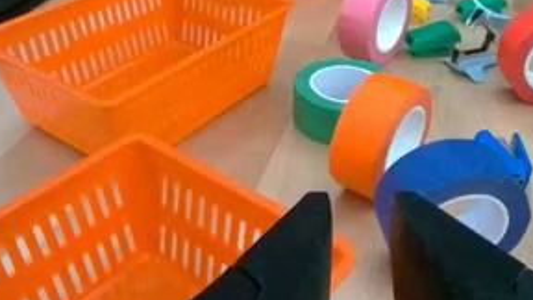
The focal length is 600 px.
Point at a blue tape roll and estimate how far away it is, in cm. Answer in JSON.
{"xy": [454, 171], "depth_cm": 23.5}
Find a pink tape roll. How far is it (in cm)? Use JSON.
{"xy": [376, 4], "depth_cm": 38.9}
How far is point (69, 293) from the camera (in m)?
0.240
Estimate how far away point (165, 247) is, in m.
0.261
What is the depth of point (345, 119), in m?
0.280
